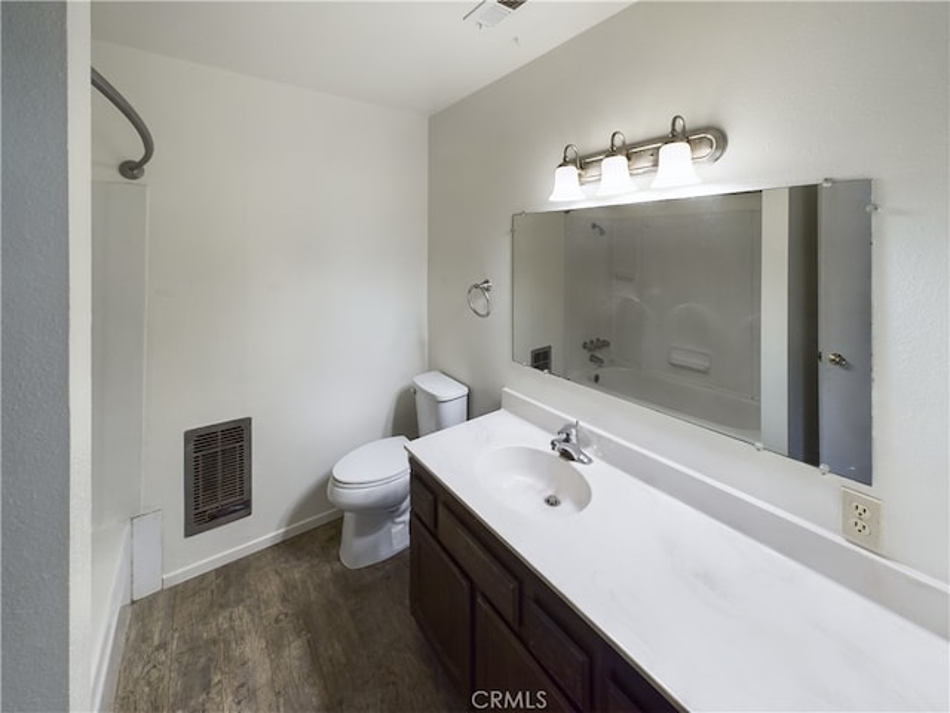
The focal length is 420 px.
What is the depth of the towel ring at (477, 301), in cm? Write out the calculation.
Edge pixels: (484, 279), (483, 318)
Real span ≈ 20.0 cm
Span in pixels = √((484 − 483)² + (318 − 279)²) = 39 px
Distance = focal length × real span / span in pixels = 420 × 20.0 / 39 = 215.4 cm
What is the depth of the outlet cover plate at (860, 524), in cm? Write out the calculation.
Edge pixels: (843, 488), (878, 552)
Real span ≈ 16.7 cm
Span in pixels = √((878 − 843)² + (552 − 488)²) = 73 px
Distance = focal length × real span / span in pixels = 420 × 16.7 / 73 = 96.1 cm
